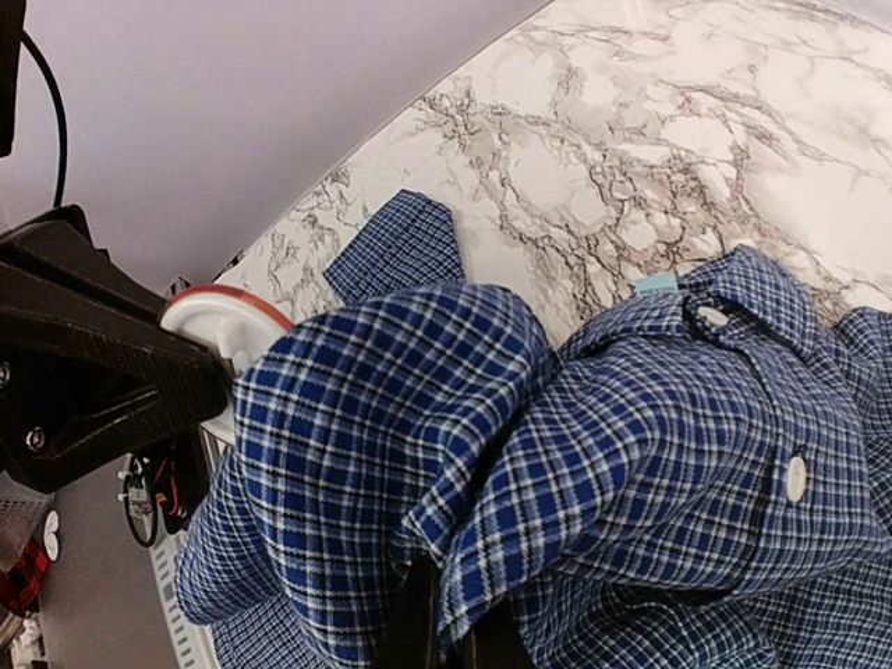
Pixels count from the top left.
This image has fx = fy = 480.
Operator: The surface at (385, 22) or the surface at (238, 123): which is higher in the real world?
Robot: the surface at (238, 123)
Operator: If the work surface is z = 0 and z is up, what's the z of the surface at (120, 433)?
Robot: 8.2 inches
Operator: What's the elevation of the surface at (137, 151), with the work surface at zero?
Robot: 5.9 inches
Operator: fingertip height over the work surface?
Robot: 6.5 inches
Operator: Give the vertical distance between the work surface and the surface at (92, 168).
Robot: 7.1 inches
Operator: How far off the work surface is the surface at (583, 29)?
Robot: 0.0 inches
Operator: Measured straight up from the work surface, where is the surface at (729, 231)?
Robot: 0.0 inches
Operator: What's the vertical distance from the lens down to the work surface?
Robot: 10.2 inches
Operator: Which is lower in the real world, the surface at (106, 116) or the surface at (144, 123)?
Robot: the surface at (144, 123)
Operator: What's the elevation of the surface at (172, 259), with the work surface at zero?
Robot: 1.1 inches
